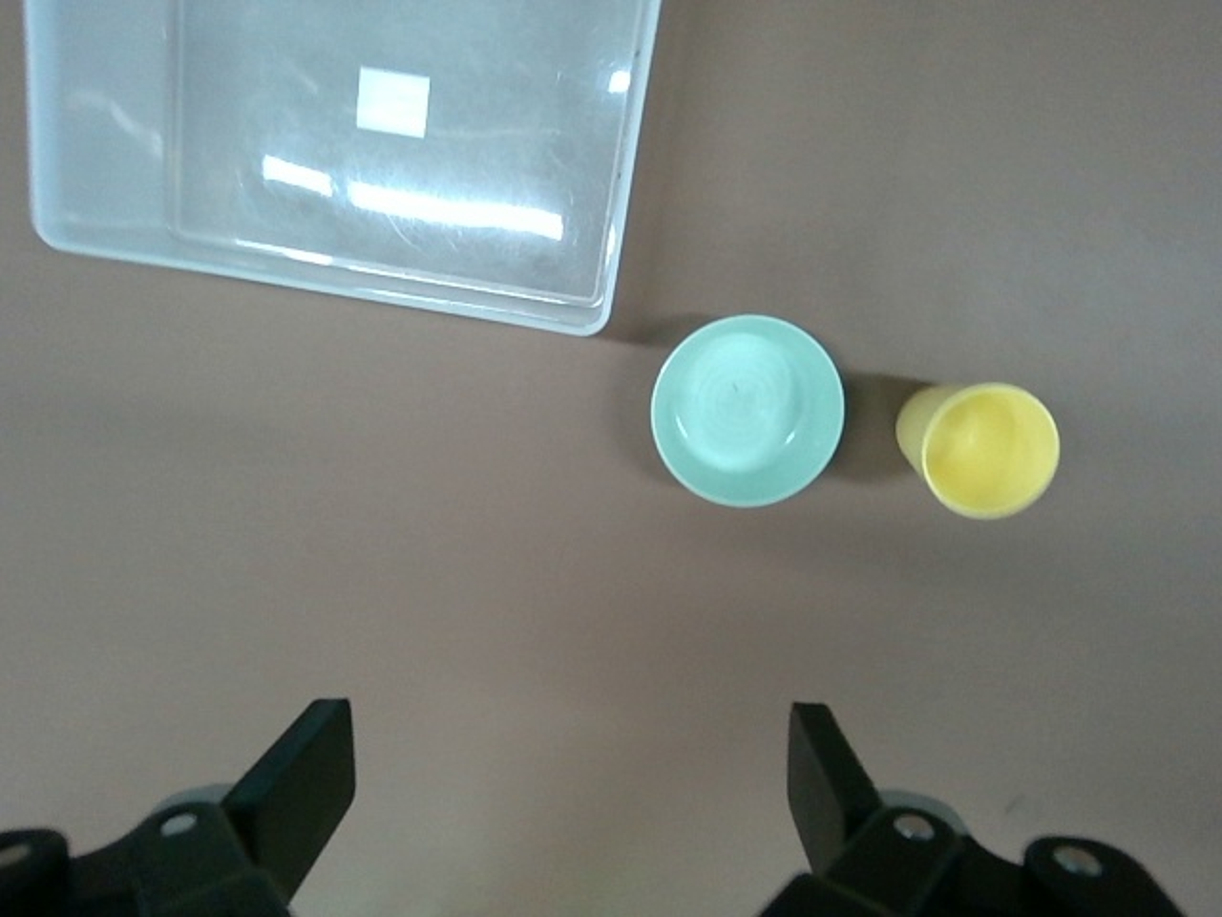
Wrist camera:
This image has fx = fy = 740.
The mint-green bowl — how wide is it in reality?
around 5 in

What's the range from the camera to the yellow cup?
around 18 in

